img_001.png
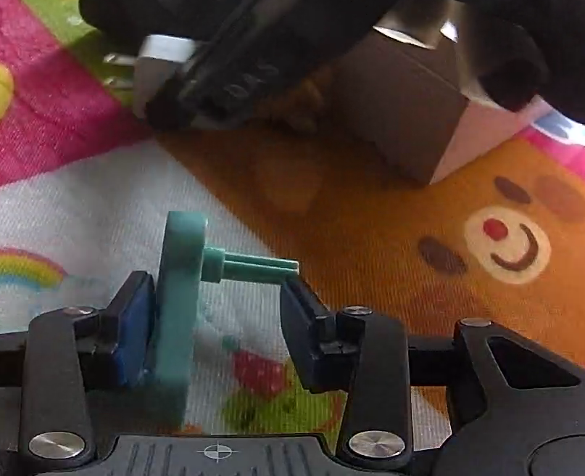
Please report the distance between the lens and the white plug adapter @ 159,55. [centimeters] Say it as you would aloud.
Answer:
twenty-one centimetres
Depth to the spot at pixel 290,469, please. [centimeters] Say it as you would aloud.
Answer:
six centimetres
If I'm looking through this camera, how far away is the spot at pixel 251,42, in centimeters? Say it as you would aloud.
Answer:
fourteen centimetres
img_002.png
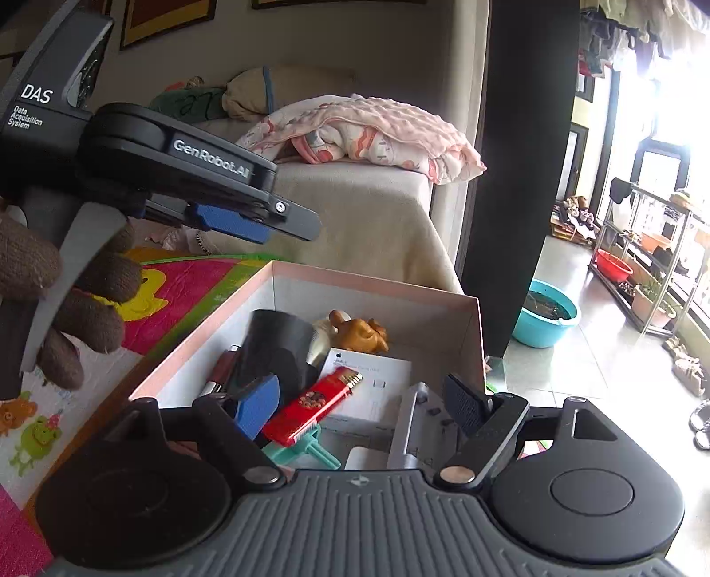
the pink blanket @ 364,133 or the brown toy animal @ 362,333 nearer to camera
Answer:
the brown toy animal
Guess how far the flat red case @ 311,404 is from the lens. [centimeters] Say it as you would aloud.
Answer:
twenty centimetres
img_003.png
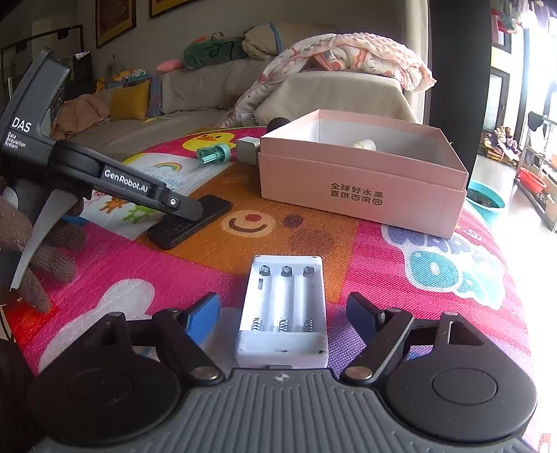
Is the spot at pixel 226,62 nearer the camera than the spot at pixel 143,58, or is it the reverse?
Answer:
the spot at pixel 226,62
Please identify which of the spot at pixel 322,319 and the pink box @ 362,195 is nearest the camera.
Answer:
the spot at pixel 322,319
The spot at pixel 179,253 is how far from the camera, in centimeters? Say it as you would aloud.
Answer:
twenty centimetres
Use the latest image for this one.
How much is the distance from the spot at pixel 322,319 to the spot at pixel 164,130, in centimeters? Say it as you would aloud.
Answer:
one hundred three centimetres
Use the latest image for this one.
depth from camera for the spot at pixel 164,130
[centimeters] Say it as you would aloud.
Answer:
ninety centimetres
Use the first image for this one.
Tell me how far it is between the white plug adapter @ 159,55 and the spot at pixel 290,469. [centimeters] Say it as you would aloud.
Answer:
nineteen centimetres
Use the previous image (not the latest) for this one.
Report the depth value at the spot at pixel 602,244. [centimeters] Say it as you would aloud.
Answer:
two hundred twelve centimetres
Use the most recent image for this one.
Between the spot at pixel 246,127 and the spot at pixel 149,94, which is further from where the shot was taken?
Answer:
the spot at pixel 149,94
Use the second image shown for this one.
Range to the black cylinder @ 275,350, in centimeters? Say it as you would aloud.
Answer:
twenty-three centimetres
